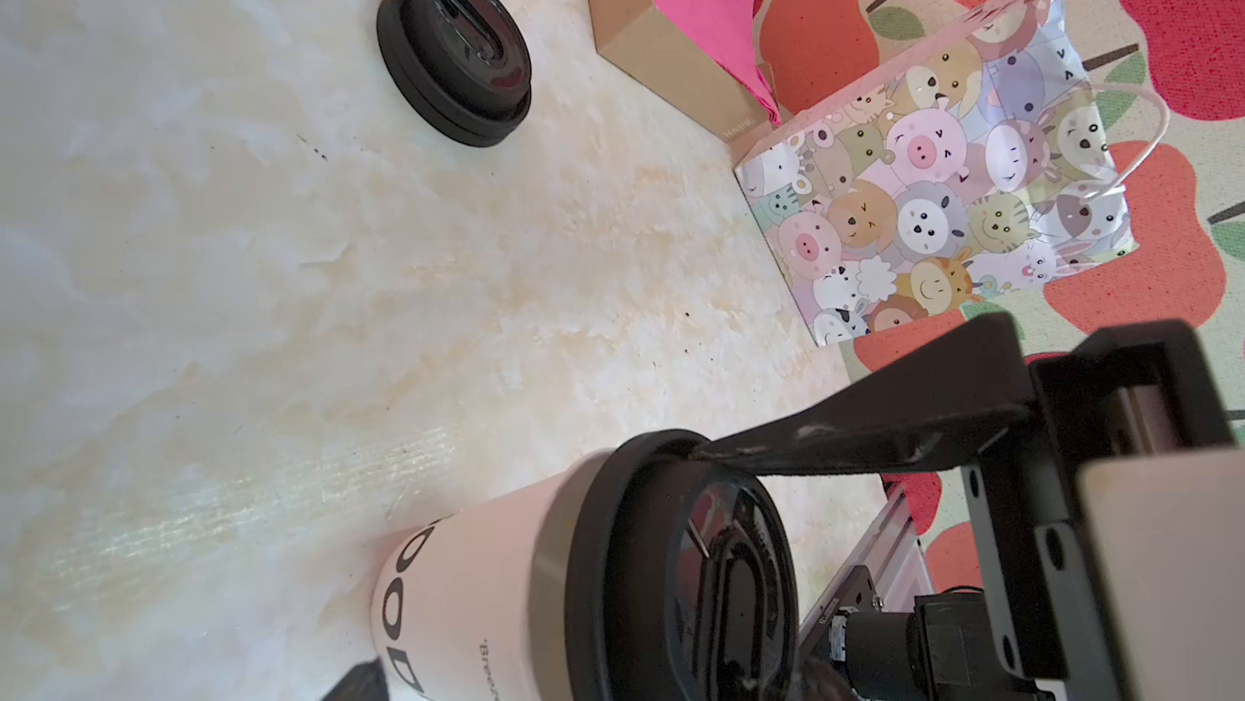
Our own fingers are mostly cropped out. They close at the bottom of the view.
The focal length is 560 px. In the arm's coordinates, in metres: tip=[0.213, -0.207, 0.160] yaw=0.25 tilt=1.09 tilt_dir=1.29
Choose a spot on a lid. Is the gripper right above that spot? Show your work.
Lid: at (609, 613)
Where the gripper would land: (278, 658)
Gap right in the image ≈ 0.025 m
Gap up in the image ≈ 0.011 m
Image right, in the arm's axes = (cos(yaw), sin(yaw)) = (cos(0.25), sin(0.25)) = (0.969, 0.247)
Image up, in the arm's axes = (-sin(yaw), cos(yaw)) = (-0.247, 0.969)
Move = gap right × image right + gap up × image up = 0.025 × (0.969, 0.247) + 0.011 × (-0.247, 0.969) = (0.022, 0.017) m
New position = tip + move = (0.213, -0.207) + (0.022, 0.017) = (0.235, -0.190) m
Length of the move = √(0.022² + 0.017²) = 0.028 m
Lined up (within 0.02 m)? 0.028 ≥ 0.02, so no
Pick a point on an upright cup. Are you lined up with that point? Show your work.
Upright cup: at (471, 638)
Where the gripper would land: (278, 658)
Gap right in the image ≈ 0.022 m
Gap up in the image ≈ 0.006 m
Image right, in the arm's axes = (cos(yaw), sin(yaw)) = (cos(0.25), sin(0.25)) = (0.969, 0.247)
Image up, in the arm's axes = (-sin(yaw), cos(yaw)) = (-0.247, 0.969)
Move = gap right × image right + gap up × image up = 0.022 × (0.969, 0.247) + 0.006 × (-0.247, 0.969) = (0.020, 0.011) m
New position = tip + move = (0.213, -0.207) + (0.020, 0.011) = (0.233, -0.196) m
Length of the move = √(0.020² + 0.011²) = 0.023 m
Lined up (within 0.02 m)? 0.023 ≥ 0.02, so no
